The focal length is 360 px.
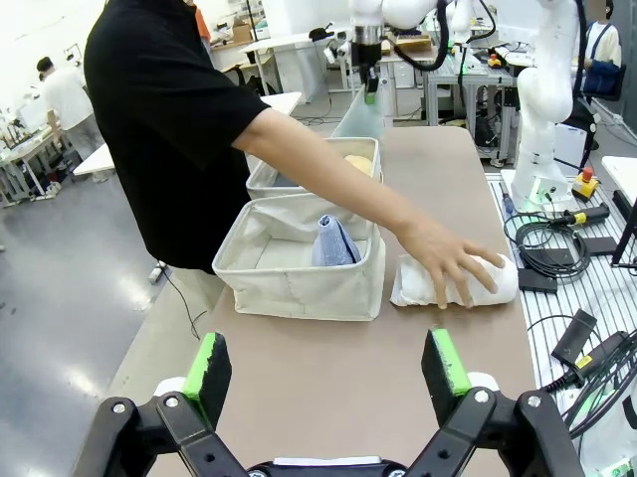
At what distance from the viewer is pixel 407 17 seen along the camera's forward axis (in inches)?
28.04

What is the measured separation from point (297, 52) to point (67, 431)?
384.4 centimetres

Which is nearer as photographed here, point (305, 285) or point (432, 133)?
point (305, 285)

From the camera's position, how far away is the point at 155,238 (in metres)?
0.774

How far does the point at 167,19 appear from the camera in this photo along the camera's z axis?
0.511 meters

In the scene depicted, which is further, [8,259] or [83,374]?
[8,259]

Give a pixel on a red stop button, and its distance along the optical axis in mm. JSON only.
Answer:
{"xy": [585, 178], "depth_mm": 932}

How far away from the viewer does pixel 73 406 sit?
59.10 inches

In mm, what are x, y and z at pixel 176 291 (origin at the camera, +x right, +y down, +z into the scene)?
(-838, 293, 2039)

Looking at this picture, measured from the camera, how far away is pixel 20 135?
3317 millimetres

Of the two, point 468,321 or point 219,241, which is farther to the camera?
point 219,241

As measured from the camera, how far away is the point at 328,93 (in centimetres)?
435.1

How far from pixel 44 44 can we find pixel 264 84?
121.13 inches

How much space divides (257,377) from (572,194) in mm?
1098

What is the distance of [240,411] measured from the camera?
0.525 meters

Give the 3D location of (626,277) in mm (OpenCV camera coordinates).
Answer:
(827, 94, 703)

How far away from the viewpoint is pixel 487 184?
0.860 m

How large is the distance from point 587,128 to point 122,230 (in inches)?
141.54
